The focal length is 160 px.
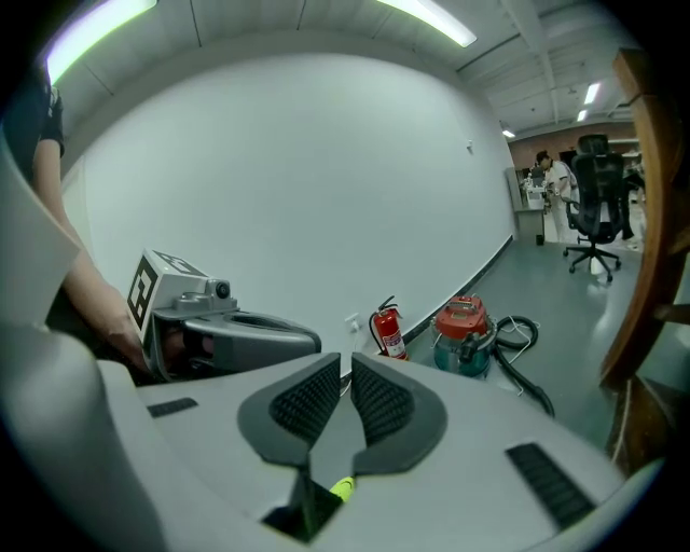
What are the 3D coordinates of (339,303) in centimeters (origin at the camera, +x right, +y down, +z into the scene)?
(-3.0, 15.9, 87.1)

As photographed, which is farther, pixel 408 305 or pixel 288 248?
pixel 408 305

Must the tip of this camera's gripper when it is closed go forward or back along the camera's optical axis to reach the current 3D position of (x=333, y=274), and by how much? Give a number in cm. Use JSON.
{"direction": "forward", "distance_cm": 73.4}

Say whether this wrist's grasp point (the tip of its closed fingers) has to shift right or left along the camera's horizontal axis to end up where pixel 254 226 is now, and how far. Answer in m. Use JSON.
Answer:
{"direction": "left", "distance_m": 0.406}

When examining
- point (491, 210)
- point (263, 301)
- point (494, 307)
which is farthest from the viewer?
point (491, 210)

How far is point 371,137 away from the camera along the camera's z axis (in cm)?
80.0

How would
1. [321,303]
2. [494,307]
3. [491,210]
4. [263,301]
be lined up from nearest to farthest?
[263,301]
[321,303]
[494,307]
[491,210]

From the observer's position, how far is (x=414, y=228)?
3.241ft

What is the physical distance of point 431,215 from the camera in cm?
103.0

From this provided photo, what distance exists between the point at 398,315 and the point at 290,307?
65.3 cm

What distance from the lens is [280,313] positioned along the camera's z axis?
2.525ft

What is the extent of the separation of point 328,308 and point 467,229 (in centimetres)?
136.3

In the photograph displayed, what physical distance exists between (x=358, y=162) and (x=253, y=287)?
0.861 metres

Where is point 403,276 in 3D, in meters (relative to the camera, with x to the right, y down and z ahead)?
(0.380, 0.015, 1.004)

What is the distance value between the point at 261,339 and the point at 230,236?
0.760 metres

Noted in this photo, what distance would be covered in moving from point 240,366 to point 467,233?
167.2 centimetres

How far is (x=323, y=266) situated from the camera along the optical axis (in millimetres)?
817

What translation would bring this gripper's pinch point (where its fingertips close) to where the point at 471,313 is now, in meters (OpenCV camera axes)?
(0.549, 0.113, 0.472)

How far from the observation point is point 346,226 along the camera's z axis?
2.721 feet

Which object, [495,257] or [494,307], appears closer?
[494,307]

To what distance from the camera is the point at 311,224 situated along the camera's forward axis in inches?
30.15

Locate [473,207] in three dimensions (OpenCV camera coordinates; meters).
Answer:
(1.216, -0.630, 1.224)

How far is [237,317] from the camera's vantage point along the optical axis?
5.33 inches

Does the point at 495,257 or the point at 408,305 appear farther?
the point at 495,257

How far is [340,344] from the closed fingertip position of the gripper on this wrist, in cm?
88.0

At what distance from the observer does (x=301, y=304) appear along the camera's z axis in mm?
801

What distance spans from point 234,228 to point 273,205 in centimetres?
20.8
